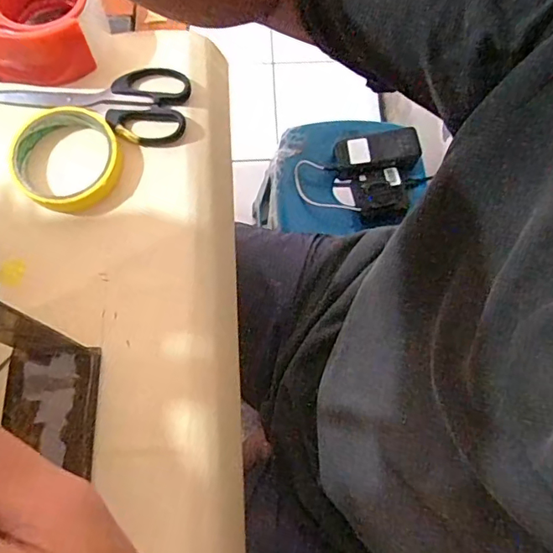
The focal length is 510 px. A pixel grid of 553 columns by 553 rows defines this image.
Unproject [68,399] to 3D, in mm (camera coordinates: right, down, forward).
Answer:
(-155, 90, 379)

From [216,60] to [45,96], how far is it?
16.3cm

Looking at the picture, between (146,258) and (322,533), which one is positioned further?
(322,533)

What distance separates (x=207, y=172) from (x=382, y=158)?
1.340 feet

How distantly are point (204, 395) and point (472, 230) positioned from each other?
23.4 centimetres

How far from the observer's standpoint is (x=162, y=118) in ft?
1.452

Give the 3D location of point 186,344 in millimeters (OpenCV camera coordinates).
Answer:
(-71, 53, 401)

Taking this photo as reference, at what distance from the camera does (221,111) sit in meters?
0.476

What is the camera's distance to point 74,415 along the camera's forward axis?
378 mm

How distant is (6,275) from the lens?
0.410 meters

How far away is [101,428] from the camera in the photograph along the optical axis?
0.379m

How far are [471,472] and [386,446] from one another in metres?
0.102

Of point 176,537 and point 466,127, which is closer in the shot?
point 466,127

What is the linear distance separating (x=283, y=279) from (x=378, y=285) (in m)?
0.191

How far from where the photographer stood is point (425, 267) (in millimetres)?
342

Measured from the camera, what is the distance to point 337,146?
2.560 feet

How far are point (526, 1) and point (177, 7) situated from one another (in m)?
0.193

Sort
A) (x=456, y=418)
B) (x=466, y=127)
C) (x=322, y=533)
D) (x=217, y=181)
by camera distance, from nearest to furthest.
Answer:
(x=466, y=127) < (x=456, y=418) < (x=217, y=181) < (x=322, y=533)

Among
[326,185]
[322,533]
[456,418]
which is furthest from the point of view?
[326,185]

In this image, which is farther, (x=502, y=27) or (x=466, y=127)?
(x=466, y=127)

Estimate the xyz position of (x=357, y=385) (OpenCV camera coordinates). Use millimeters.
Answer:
(66, 89, 423)

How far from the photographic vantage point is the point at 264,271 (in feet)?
1.895

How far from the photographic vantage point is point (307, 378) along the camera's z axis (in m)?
0.542
